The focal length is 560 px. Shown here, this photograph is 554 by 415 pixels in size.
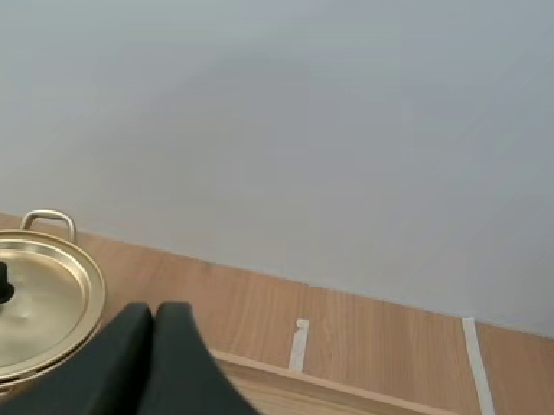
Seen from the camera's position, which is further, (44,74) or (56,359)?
(44,74)

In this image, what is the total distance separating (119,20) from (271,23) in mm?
142

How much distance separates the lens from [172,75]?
512 mm

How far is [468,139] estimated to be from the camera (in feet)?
1.649

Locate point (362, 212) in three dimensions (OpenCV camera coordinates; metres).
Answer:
(0.082, 0.004, 0.555)

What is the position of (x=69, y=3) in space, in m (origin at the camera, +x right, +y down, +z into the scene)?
(-0.191, -0.189, 0.489)

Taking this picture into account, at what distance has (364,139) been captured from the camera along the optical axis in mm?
517

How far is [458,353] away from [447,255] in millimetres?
92

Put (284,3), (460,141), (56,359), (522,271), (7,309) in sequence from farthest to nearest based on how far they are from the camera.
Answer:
1. (522,271)
2. (460,141)
3. (284,3)
4. (7,309)
5. (56,359)

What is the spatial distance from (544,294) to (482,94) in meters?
0.217

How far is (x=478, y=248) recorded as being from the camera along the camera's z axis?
55.5cm

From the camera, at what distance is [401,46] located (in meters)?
0.470

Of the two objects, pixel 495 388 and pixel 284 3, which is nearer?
pixel 284 3

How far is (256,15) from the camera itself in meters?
0.473

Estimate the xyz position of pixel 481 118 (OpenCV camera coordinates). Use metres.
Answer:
(0.173, -0.076, 0.492)

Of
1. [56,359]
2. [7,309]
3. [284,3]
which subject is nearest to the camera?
[56,359]

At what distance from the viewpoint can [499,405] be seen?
0.506 meters

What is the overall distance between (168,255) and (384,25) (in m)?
0.328

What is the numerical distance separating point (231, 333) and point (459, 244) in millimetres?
233

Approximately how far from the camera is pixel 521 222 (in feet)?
1.755

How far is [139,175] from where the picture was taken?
1.883 ft

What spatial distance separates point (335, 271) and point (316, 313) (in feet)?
0.167

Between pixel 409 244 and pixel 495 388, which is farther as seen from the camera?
pixel 409 244
